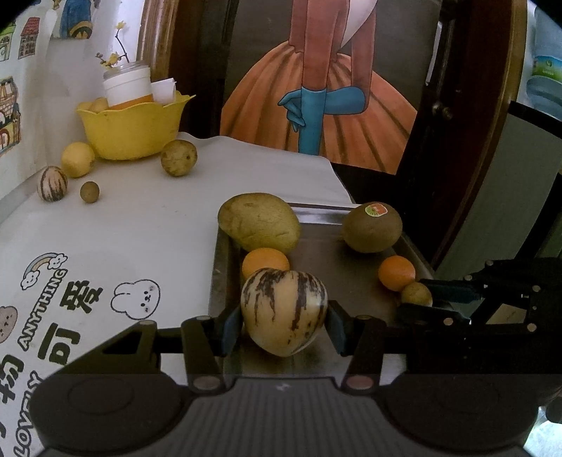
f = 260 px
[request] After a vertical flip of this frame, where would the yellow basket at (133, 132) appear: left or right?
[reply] left
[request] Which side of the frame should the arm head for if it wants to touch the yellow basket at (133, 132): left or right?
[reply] left
